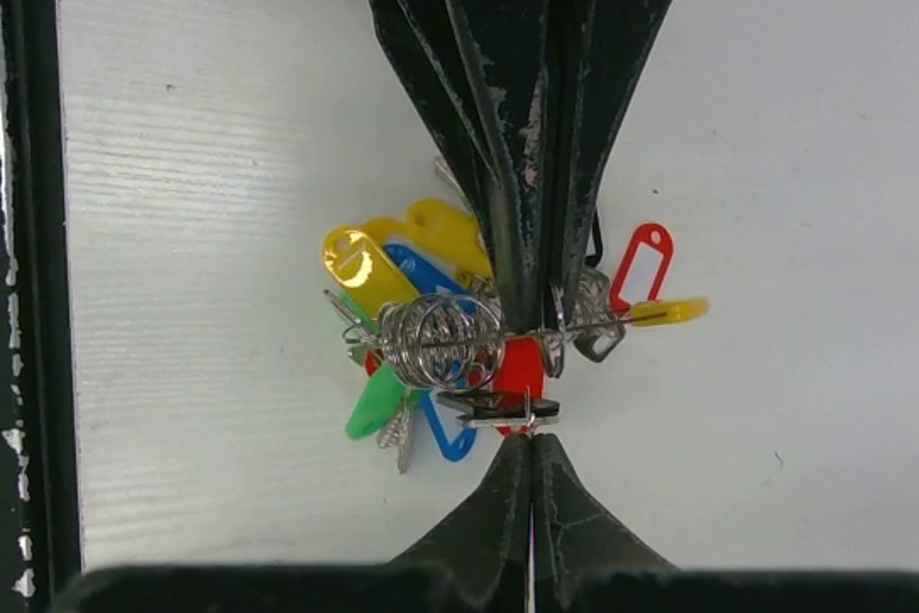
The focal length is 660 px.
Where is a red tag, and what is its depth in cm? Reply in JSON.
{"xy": [645, 263], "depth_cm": 30.7}
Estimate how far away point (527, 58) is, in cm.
10.4
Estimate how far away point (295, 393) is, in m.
0.253
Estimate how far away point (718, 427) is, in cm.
32.5
